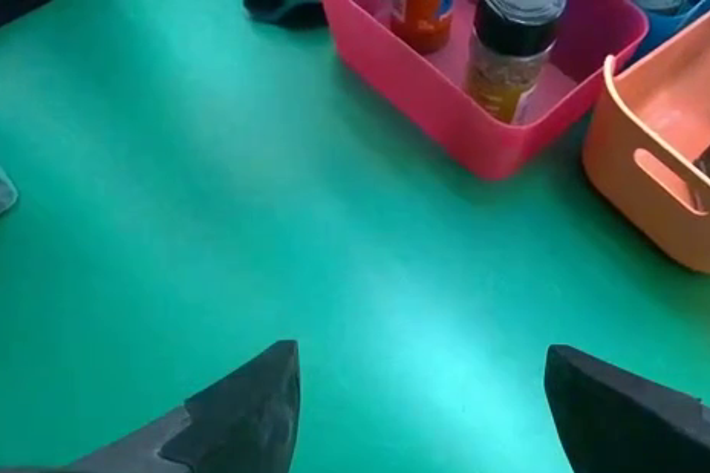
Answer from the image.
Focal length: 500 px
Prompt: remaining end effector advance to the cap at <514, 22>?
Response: Still 0.173 m.

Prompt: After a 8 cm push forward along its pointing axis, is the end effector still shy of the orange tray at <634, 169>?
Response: Yes

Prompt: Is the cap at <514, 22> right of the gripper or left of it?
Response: Confirmed: right.

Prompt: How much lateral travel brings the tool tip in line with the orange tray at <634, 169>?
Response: Best guess: 0.132 m right.

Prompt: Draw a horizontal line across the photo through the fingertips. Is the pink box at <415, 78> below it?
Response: No.

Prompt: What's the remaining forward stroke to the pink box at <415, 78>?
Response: About 0.234 m, forward only.

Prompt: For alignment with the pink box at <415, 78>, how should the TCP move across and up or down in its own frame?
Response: You'd move 0.011 m right and 0.063 m up.

